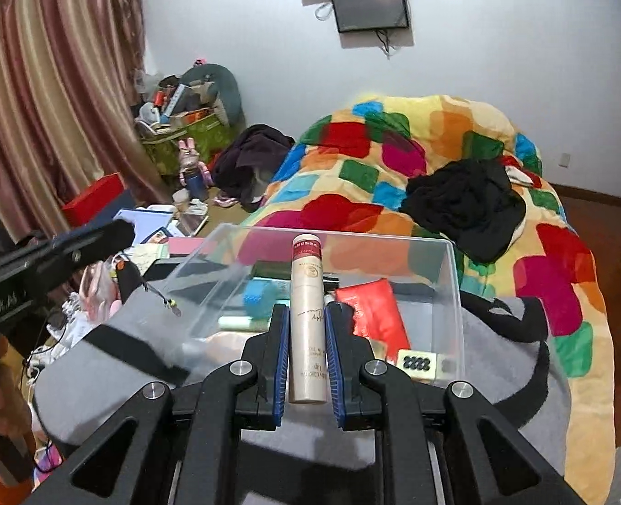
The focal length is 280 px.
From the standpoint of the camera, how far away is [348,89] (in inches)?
58.22

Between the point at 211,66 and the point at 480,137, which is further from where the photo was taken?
the point at 211,66

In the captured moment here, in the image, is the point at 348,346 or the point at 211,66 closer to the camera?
the point at 348,346

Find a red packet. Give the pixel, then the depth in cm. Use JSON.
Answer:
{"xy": [372, 310], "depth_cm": 25.5}

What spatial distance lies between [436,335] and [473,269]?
32.1cm

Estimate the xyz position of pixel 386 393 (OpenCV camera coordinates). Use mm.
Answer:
(21, 39, 69)

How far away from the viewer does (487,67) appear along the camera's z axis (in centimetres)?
108.5

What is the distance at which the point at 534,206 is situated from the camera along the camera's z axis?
0.516 meters

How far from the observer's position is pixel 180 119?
1.480 meters

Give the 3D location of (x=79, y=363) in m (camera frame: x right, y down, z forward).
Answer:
(-0.281, 0.140, 0.240)

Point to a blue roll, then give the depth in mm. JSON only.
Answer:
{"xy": [258, 294], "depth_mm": 252}

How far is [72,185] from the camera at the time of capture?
4.030 ft

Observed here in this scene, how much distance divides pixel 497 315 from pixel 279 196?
1.900 feet

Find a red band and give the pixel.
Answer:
(307, 248)

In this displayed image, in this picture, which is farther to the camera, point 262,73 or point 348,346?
point 262,73

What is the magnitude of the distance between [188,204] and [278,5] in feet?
4.316

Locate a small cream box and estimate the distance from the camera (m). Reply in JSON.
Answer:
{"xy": [419, 363], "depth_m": 0.205}

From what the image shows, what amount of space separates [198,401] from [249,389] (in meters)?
0.015

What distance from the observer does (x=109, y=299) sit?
65.3cm

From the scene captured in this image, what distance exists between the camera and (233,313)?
0.306 meters

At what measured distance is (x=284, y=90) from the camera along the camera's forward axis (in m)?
1.592
